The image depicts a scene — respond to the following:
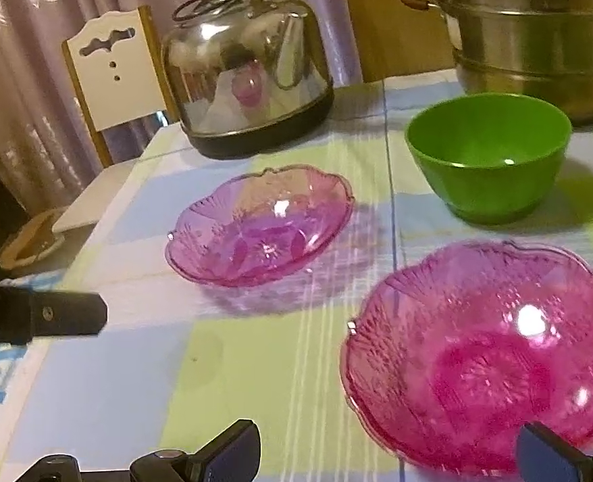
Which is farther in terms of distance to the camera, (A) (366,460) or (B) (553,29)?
(B) (553,29)

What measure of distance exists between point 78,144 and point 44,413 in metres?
1.659

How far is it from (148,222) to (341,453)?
40.2cm

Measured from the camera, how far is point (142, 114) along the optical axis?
166.3cm

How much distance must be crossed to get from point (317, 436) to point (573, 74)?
1.464 ft

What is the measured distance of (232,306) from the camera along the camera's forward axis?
1.427 feet

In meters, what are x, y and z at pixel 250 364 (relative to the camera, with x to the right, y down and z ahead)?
(-0.036, 0.092, 0.376)

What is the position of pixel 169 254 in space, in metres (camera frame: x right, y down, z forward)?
(-0.116, 0.010, 0.450)

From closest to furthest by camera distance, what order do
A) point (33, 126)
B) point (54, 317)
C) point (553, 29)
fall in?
point (54, 317) < point (553, 29) < point (33, 126)

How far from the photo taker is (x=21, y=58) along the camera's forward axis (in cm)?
164.7

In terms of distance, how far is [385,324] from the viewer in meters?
0.329

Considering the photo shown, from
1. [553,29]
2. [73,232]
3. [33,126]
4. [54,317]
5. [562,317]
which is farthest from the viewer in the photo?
[33,126]

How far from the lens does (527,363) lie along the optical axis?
0.295m

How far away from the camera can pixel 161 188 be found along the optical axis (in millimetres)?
667

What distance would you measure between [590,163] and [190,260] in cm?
41.1

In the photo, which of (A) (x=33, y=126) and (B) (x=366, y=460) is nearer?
(B) (x=366, y=460)

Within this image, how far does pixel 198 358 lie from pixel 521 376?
0.810 feet

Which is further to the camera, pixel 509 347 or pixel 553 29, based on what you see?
pixel 553 29

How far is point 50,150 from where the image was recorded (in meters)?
1.884

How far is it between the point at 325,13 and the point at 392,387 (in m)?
1.363

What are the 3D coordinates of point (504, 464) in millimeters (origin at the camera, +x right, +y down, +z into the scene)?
(103, 113, 223)

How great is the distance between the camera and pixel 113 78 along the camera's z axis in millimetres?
1598

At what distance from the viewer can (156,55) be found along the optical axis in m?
1.541
